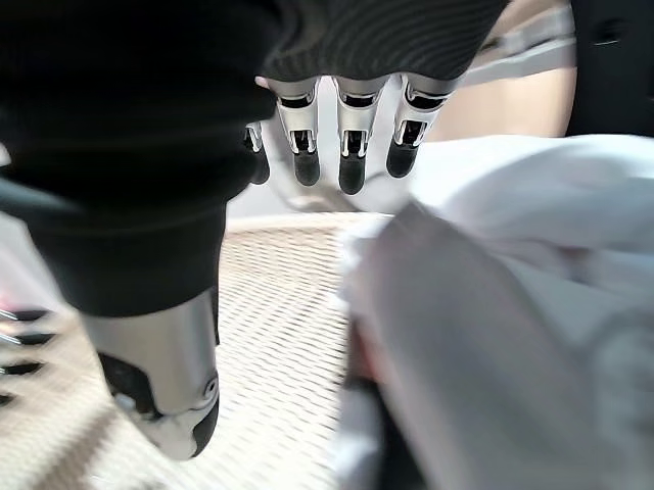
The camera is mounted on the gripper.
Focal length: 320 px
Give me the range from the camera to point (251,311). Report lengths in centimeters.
32.2 cm
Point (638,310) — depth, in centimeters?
13.5 cm
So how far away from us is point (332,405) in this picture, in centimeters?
21.1 cm
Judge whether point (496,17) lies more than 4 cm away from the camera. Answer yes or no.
yes
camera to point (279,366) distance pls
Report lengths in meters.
0.254 m
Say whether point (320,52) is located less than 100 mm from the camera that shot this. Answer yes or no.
yes
